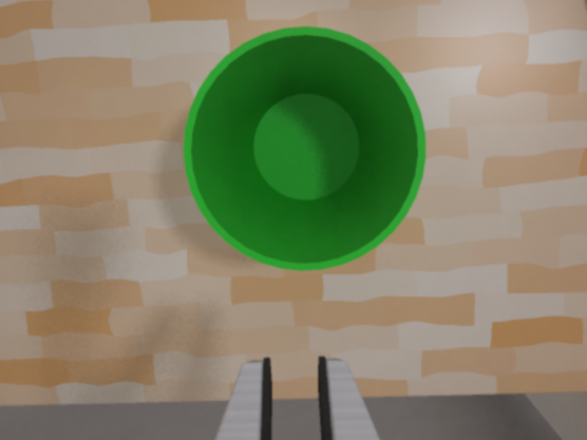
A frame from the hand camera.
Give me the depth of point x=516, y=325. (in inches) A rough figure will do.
11 inches from the camera.

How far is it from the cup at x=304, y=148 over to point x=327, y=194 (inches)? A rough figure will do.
approx 1 inch

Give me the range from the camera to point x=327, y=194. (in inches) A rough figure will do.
Close to 11 inches.

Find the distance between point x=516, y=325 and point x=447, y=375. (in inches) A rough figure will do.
Approximately 2 inches.

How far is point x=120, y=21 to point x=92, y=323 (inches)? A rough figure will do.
Looks like 7 inches.

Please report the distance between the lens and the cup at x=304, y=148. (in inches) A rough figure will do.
The cup at x=304, y=148 sits about 11 inches away.

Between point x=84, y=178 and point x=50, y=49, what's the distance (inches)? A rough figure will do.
About 3 inches, straight-line.

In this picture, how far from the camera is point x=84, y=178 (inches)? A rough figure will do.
Around 11 inches.

